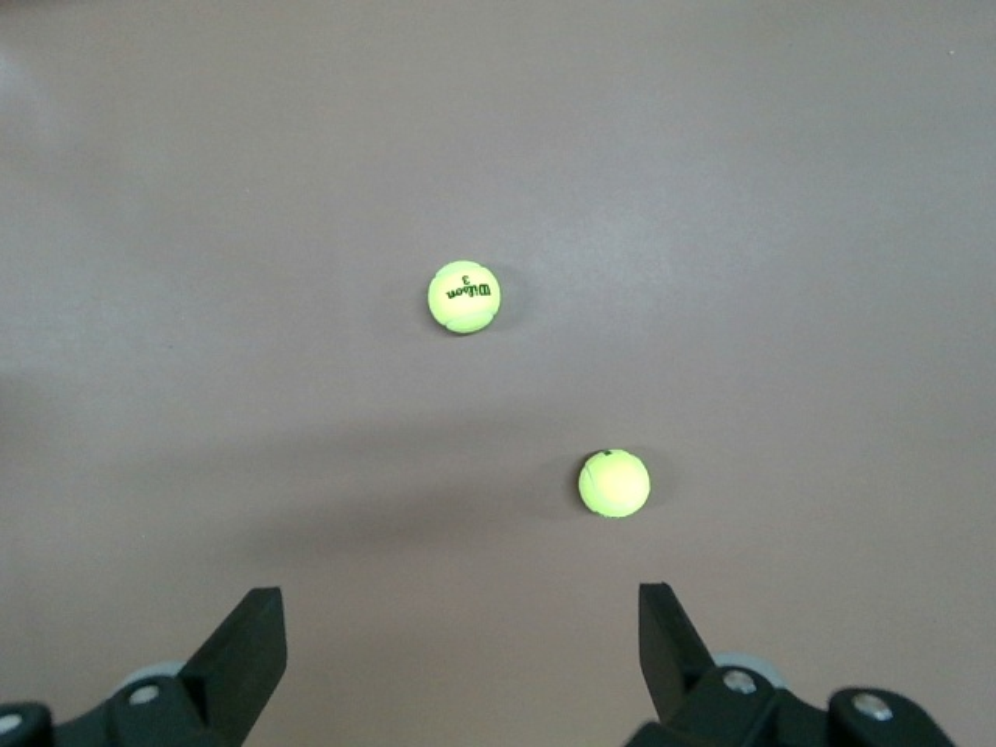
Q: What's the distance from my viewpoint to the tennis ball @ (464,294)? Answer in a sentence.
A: The z-distance from the camera to the tennis ball @ (464,294) is 55.0 cm.
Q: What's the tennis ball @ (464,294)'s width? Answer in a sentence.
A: The span of the tennis ball @ (464,294) from edge to edge is 6.6 cm.
